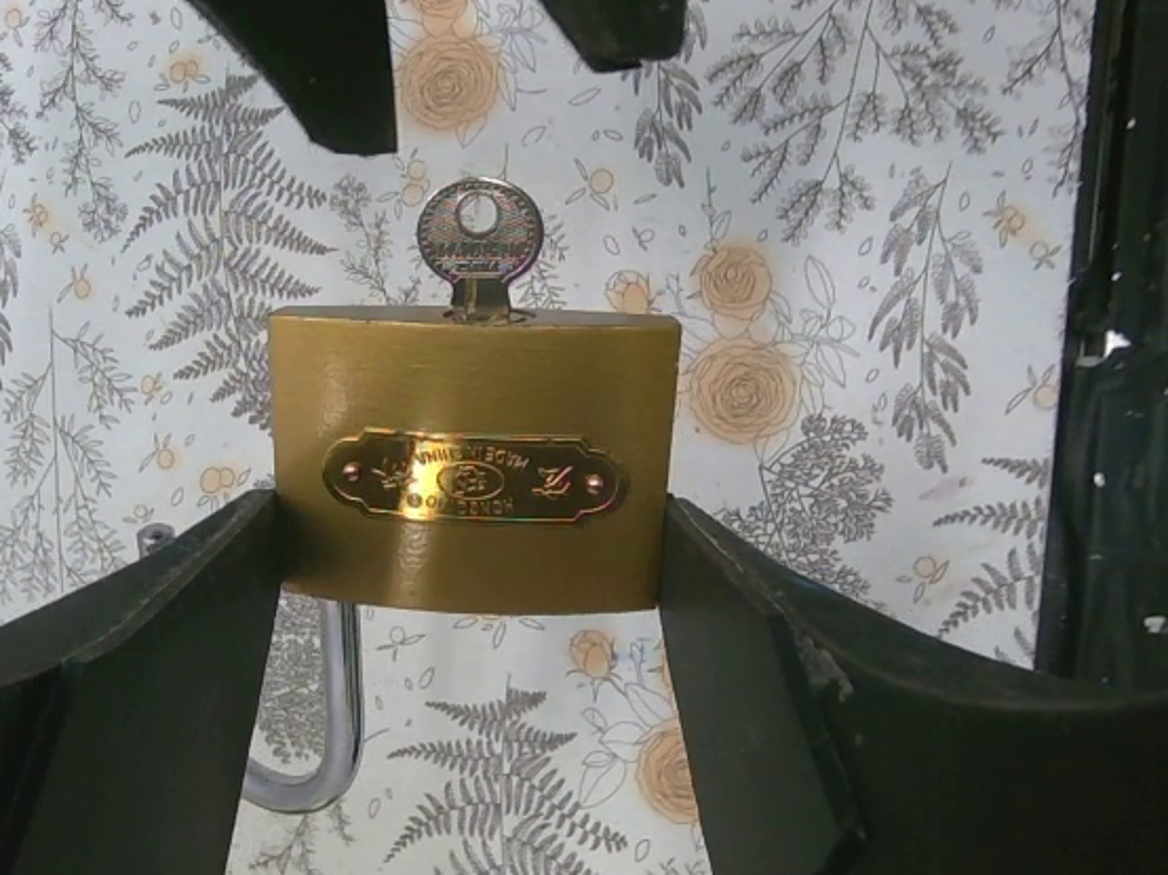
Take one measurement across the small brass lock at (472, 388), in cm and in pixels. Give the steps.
True size ≈ 7.2 cm
Opposite edges: (468, 612), (477, 180)
Size in the image = √((477 - 468)² + (612 - 180)²) = 432 px
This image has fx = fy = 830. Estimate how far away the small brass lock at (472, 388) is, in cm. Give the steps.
Depth = focal length · true size / size in the image = 830 · 7.2 / 432 = 13.8 cm
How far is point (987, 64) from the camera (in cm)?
29.5
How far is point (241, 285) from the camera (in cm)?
35.6
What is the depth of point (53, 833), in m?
0.068
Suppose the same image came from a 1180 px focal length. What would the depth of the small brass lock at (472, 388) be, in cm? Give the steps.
Depth = focal length · true size / size in the image = 1180 · 7.2 / 432 = 19.7 cm
